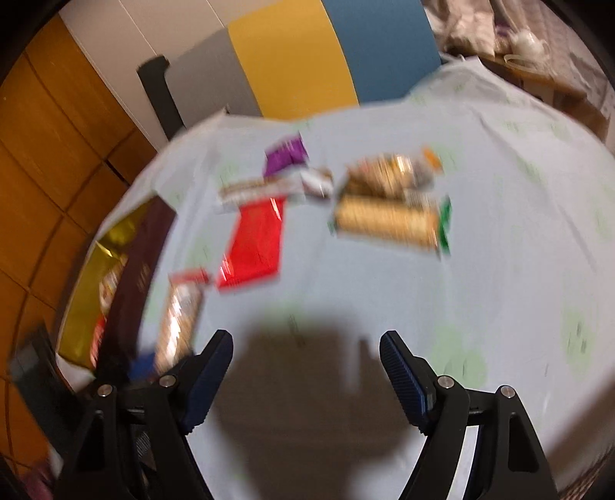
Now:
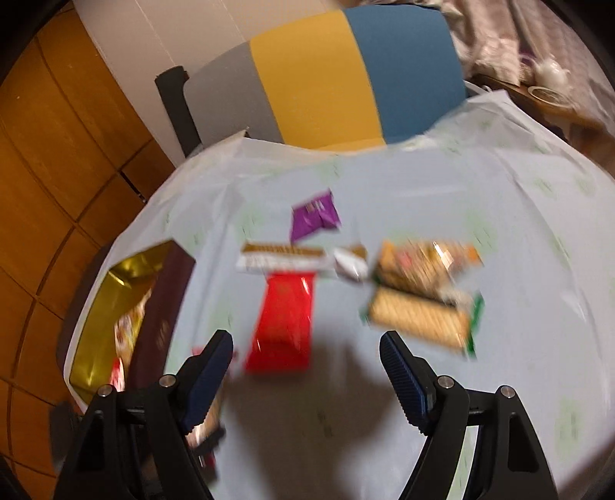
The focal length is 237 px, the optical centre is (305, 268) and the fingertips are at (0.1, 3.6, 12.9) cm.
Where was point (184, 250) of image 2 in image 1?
[167, 204]
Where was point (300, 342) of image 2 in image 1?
[269, 255]
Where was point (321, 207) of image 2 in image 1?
[291, 148]
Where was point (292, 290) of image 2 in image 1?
[263, 214]
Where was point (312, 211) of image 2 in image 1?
[283, 152]
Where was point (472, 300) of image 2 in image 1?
[440, 201]
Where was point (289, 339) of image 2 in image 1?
[259, 254]
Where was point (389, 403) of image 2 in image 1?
[362, 304]
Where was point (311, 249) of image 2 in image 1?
[280, 176]
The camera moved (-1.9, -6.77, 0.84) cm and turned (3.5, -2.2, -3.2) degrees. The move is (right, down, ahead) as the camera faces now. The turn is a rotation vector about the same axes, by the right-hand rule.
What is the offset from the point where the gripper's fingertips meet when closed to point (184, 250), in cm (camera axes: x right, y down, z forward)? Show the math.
Match in image 1: (167, 204)
Lens distortion: too large to triangulate
Estimated depth: about 31.9 cm
Right of the camera: about -18.0 cm
Down from the camera: about -2.6 cm
From the fingertips = (right, down, depth) - fingertips = (-18.0, -2.6, 31.9) - (0.1, 3.6, 12.9) = (-18.1, -6.2, 19.0) cm
If I closed now, would that point be between the fingertips? no
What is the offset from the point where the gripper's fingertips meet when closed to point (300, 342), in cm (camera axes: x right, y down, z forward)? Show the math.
Match in image 1: (269, 255)
Lens distortion: small
With the camera's turn undone = (269, 255) rotated by (-3.5, 2.2, 3.2) degrees = (279, 268)
Shift in y = 268 - 342 = -74 px
Pixels from centre = 268 - 268 = 0 px
Depth = (focal length * move down - pixels from centre * move ahead) / shift = (237 * (-6.77) - 0 * 0.84) / (-74) = (-1604.49 - 0) / (-74) = -1604.49 / (-74) = 21.7 cm
Right of the camera: about -0.5 cm
Down from the camera: about 7.0 cm
From the fingertips = (right, down, depth) - fingertips = (-0.5, 7.0, 21.7) - (0.1, 3.6, 12.9) = (-0.6, 3.4, 8.8) cm
If I closed now, would that point be between the fingertips? no
